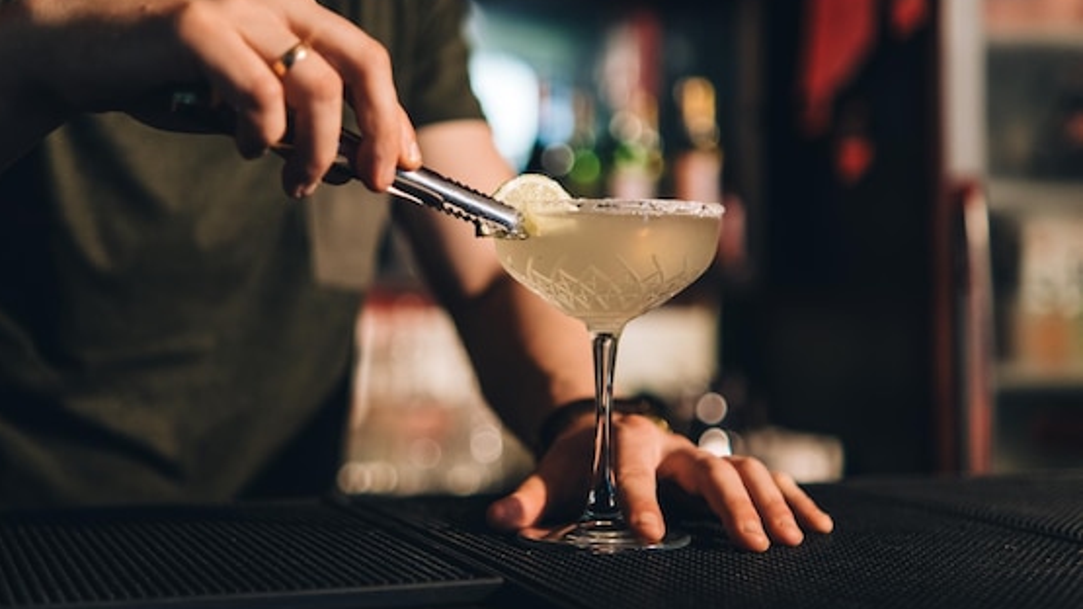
<question>which one is more distant the black wristband or the glass foot
Reply in plain English.</question>
<answer>The farther one is the black wristband.</answer>
<question>which one is more distant the surface at column 305, row 309 or the coupe cocktail glass
Reply in plain English.</question>
<answer>The farther one is the surface at column 305, row 309.</answer>
<question>which one is more distant the metal tongs at column 402, row 186 or the surface at column 242, row 313
Reply in plain English.</question>
<answer>The farther one is the surface at column 242, row 313.</answer>
<question>which one is more distant the glass stem or the surface at column 131, row 490
Reply in plain English.</question>
<answer>The farther one is the surface at column 131, row 490.</answer>
<question>What depth does the camera see the surface at column 26, row 389 at in centimeters? Reply in plain English.</question>
<answer>Approximately 115.8 cm.</answer>
<question>distance from the glass foot at column 601, row 537 to the black wristband at column 588, row 406 in centimeters? Reply in plain English.</question>
<answer>roughly 15.9 cm</answer>
